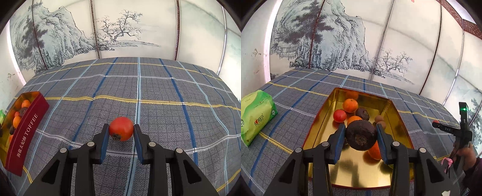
The checked worktop @ (150,90) is at a depth of 218 millimetres.
For the red fruit @ (121,128) versus the surface at (159,66), closer to the camera is the red fruit @ (121,128).
The surface at (82,81) is at a depth of 272 millimetres.
Comparing how far the surface at (179,93) and the surface at (58,34) are from the camera, the nearer is the surface at (179,93).
The real-world distance between the red fruit @ (121,128) and the surface at (82,81) is approximately 227 millimetres.
